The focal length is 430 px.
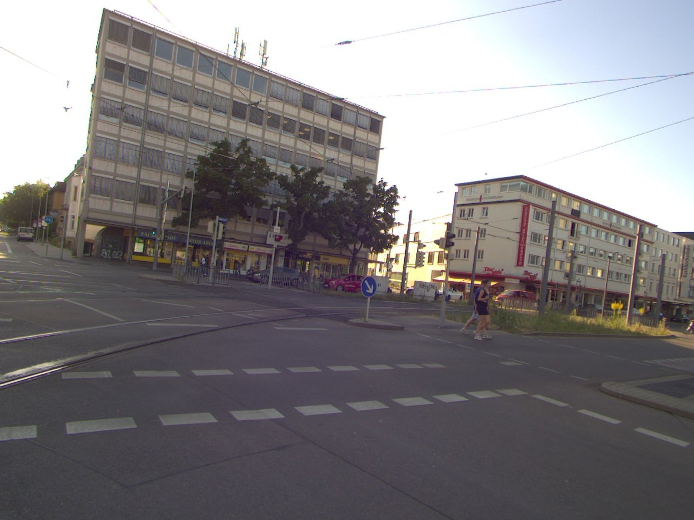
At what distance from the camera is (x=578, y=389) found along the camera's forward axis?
7.53 metres

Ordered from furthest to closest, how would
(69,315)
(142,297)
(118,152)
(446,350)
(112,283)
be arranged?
(118,152)
(112,283)
(142,297)
(446,350)
(69,315)

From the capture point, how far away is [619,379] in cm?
912

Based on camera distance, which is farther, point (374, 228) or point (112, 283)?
point (374, 228)

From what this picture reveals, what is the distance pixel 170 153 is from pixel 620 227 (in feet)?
222

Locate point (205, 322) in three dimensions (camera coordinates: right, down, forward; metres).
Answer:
(-3.15, 1.34, 9.39)

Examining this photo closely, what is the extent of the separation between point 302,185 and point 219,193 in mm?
8515

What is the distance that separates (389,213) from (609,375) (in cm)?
3445

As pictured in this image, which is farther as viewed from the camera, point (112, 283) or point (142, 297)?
point (112, 283)

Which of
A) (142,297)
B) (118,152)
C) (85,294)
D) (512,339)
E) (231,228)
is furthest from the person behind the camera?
(231,228)

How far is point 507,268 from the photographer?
54.9 m

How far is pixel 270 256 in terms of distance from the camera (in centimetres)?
4615

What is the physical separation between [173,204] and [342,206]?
15206 mm

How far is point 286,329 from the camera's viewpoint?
1005 centimetres

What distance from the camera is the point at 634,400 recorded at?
709 cm

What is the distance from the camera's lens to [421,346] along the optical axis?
1002cm

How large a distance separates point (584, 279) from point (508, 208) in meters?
19.1

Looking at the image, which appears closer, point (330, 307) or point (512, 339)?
point (512, 339)

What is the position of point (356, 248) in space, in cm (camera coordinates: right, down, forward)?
(103, -129, 4961)

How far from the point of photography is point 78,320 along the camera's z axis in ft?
25.3

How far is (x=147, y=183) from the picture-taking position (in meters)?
36.9

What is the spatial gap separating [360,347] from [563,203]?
60.4m

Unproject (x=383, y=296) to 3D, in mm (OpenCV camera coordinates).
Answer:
(2533, 2416, 29712)
